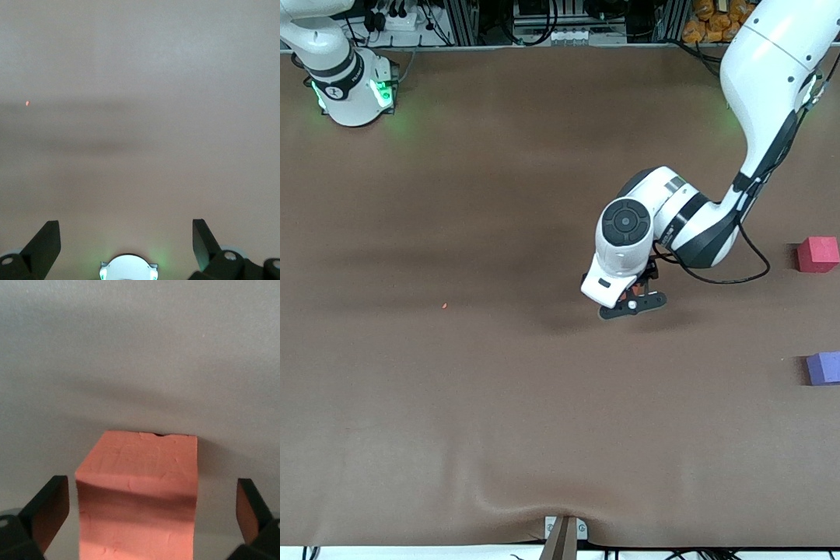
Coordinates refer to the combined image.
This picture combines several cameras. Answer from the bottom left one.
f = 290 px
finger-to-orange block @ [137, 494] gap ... 3.3 centimetres.
